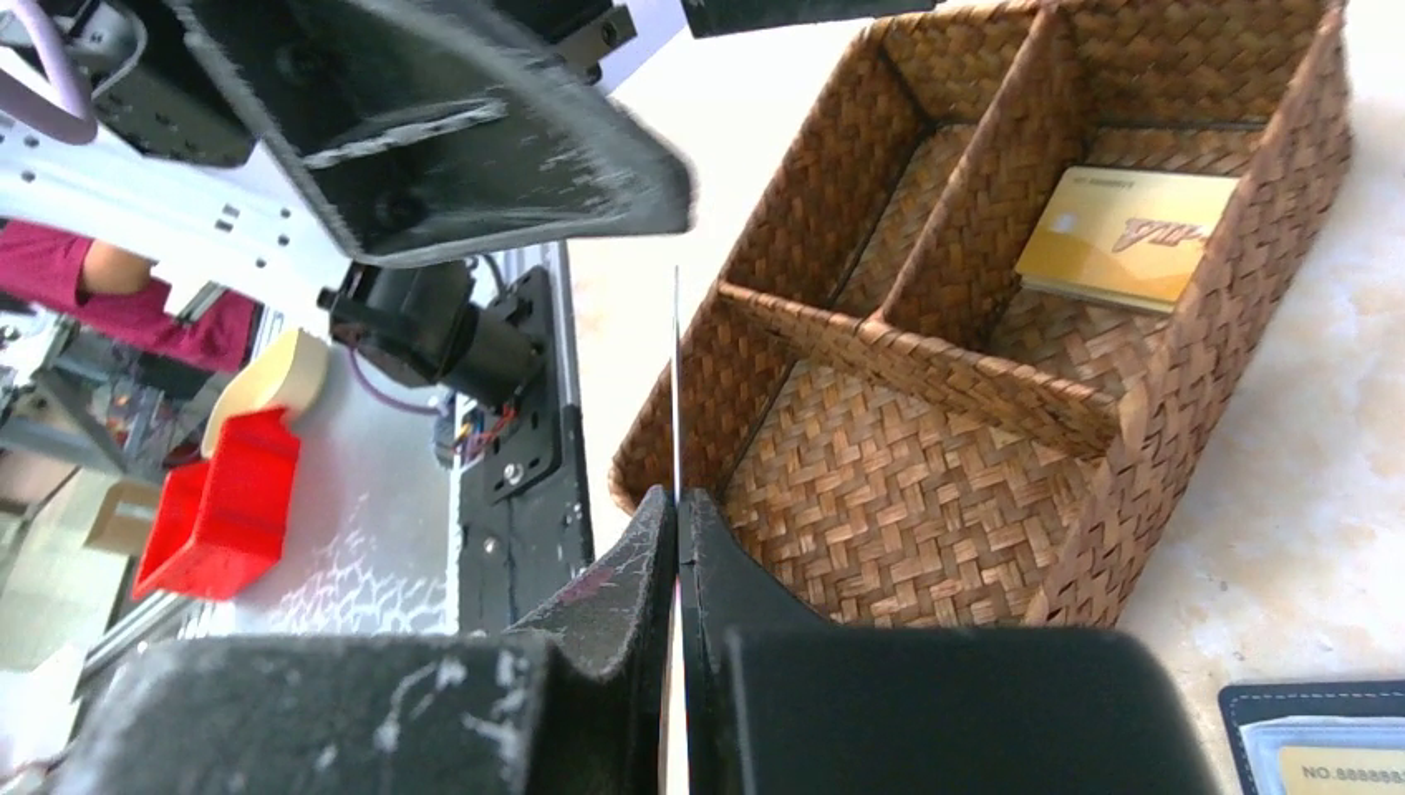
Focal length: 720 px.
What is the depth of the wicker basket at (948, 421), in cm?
29.1
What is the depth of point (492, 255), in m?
0.654
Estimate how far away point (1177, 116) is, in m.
0.299
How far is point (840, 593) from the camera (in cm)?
31.7
